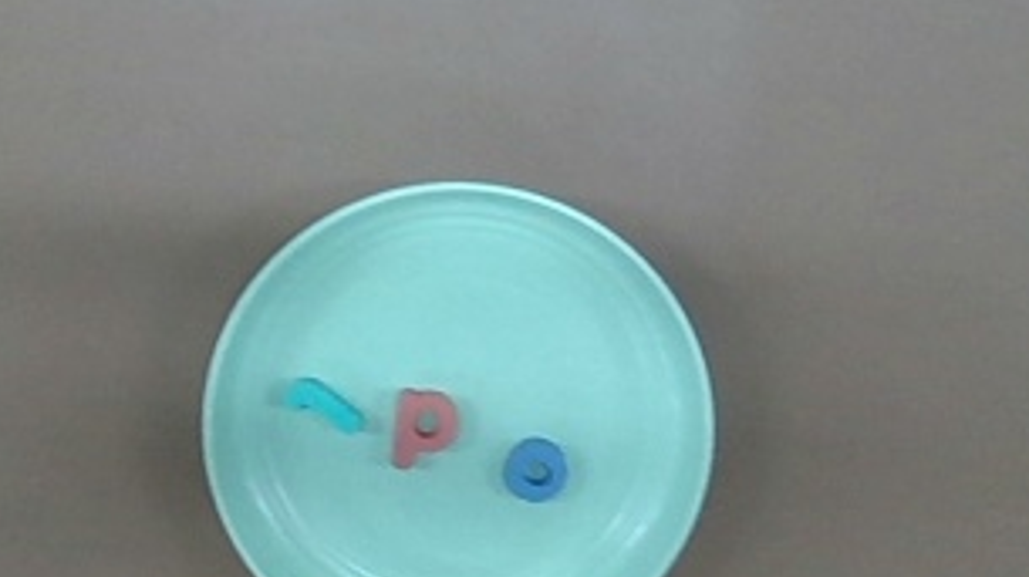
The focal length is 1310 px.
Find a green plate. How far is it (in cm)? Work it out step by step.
Location: (494, 298)
Opposite edges: (204, 426), (710, 426)
Span in pixels = 710 − 204 = 506 px
True span ≈ 19.7 cm
Depth = focal length × true span ÷ span in pixels = 1310 × 19.7 ÷ 506 = 51.0 cm
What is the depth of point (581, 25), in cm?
51.1
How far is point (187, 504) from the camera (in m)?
0.540
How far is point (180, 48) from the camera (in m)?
0.517
